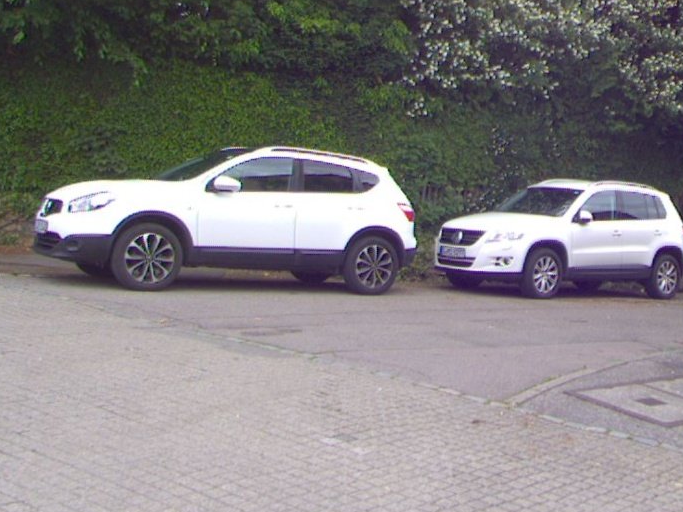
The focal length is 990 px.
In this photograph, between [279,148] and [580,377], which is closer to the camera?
[580,377]

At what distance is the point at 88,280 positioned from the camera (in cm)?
1159

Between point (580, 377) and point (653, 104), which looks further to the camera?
point (653, 104)

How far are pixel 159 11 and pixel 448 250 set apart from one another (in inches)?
187

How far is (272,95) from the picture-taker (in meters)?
14.2

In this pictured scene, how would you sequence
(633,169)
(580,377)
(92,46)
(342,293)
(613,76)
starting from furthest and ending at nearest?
1. (633,169)
2. (613,76)
3. (92,46)
4. (342,293)
5. (580,377)

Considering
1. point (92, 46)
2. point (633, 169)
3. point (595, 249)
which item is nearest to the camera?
point (595, 249)

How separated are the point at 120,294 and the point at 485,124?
6.86 metres

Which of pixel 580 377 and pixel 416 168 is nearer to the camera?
pixel 580 377

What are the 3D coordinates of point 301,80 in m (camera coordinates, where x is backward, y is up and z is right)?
(-14.27, 2.40, -0.53)

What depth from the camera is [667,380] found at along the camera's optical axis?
25.0ft

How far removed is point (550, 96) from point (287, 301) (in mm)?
6680

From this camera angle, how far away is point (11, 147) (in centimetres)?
1441

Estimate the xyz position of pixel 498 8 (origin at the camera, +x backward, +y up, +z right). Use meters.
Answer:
(-14.23, 3.51, 2.31)

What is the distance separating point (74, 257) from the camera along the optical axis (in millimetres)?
10613

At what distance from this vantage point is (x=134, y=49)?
14.1 meters

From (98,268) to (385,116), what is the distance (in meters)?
4.73

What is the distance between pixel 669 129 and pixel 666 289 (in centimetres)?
325

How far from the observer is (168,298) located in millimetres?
10359

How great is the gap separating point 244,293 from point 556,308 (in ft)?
12.3

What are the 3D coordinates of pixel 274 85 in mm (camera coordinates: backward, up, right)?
(-14206, 2309, -891)

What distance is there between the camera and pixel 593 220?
13365mm

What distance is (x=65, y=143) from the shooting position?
14.3 metres
